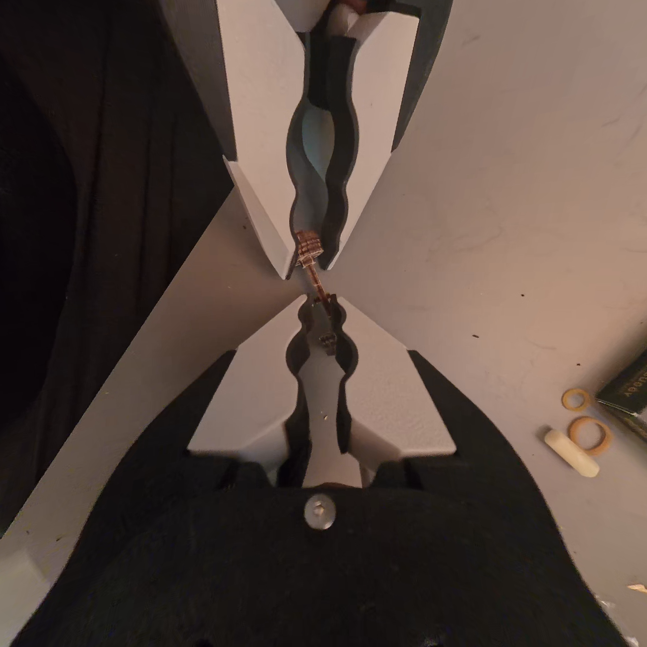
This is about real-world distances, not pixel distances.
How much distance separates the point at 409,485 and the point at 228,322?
0.140 meters

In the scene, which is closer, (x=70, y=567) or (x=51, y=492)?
(x=70, y=567)

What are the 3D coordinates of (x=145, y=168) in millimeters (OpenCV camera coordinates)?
(-112, -97, 170)

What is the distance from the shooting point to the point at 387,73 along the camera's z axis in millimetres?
99

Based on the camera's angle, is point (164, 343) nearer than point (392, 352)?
No

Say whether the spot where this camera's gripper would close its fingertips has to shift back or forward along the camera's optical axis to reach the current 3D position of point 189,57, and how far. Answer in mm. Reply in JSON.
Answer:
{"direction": "back", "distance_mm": 79}

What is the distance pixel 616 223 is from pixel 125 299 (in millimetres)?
291

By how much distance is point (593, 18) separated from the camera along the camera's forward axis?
0.143 metres

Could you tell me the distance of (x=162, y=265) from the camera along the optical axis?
0.573 feet

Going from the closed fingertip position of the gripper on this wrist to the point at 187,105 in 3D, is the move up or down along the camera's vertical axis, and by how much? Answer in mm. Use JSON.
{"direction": "up", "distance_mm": 119}

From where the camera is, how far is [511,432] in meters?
0.156

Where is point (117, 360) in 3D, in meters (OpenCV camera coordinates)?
(-0.139, 0.025, 0.183)

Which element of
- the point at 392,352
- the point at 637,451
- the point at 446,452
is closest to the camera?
the point at 446,452

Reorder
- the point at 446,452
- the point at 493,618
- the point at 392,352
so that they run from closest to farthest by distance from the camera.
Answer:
1. the point at 493,618
2. the point at 446,452
3. the point at 392,352

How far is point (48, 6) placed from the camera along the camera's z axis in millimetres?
165

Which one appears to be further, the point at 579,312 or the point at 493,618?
the point at 579,312

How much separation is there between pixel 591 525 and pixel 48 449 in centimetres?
34.9

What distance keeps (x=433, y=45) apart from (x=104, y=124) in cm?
19.2

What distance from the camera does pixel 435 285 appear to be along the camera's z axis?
0.157m

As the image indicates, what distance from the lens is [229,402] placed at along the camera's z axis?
0.245ft

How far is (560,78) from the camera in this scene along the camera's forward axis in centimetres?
14.6

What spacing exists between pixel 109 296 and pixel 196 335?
0.213 ft

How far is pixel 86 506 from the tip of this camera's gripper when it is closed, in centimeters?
21.6

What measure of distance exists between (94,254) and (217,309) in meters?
0.089

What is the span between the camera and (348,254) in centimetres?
16.2

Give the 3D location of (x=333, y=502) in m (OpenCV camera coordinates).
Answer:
(0.002, 0.034, 0.052)

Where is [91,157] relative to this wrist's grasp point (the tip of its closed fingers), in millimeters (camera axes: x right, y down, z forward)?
(-147, -90, 18)
